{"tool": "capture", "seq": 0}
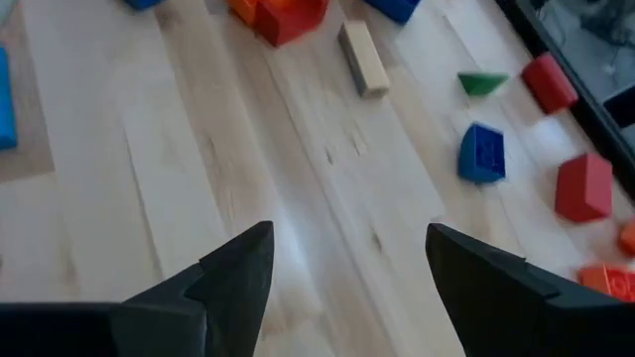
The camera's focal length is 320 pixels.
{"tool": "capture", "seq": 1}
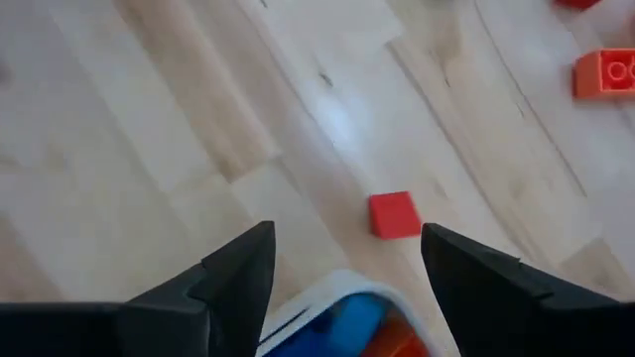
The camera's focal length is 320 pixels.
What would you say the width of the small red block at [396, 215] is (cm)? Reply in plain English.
3.4 cm wide.
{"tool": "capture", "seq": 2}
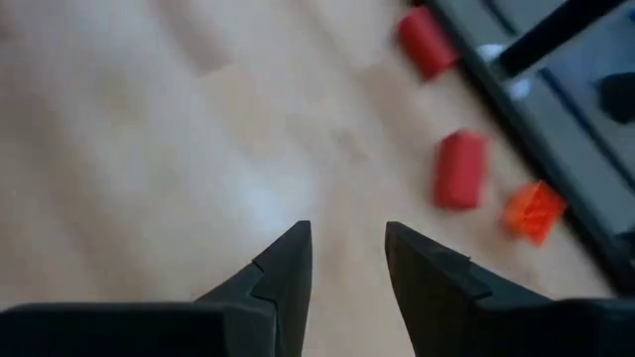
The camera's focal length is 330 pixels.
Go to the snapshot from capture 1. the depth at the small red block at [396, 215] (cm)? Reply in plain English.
22.5 cm from the camera.
